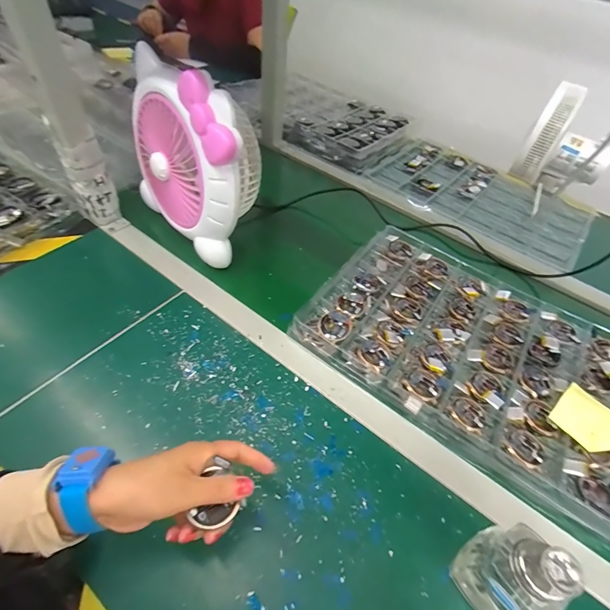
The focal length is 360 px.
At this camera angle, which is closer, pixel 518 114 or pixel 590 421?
pixel 590 421

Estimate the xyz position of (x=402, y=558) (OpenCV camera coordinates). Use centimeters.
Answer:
(9.5, 24.8, 35.1)

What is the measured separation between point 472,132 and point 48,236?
141.4 cm

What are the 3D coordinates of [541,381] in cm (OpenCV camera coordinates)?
(32.3, 10.4, 49.0)

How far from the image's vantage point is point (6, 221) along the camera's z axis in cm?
54.2

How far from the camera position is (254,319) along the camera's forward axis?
0.506m

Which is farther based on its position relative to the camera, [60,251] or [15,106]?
[15,106]

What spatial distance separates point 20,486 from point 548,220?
0.931 metres

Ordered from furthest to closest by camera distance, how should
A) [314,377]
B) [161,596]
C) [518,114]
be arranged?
[518,114], [314,377], [161,596]

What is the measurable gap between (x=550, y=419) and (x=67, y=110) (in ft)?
3.076

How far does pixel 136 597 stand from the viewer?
12.48 inches

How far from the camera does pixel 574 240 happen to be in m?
0.714

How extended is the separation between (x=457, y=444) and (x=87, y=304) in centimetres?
56.7

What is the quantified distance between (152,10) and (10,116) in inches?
25.66

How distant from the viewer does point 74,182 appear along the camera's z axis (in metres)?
0.551

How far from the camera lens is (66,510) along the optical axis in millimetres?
258

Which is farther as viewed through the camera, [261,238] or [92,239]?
[261,238]

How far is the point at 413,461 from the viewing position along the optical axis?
1.368 feet

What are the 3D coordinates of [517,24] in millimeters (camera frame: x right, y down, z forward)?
(635, -837, 1073)

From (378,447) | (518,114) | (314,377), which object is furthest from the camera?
(518,114)

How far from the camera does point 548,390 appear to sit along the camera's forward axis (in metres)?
0.481

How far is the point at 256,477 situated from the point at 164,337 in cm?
21.7

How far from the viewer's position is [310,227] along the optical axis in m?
0.771
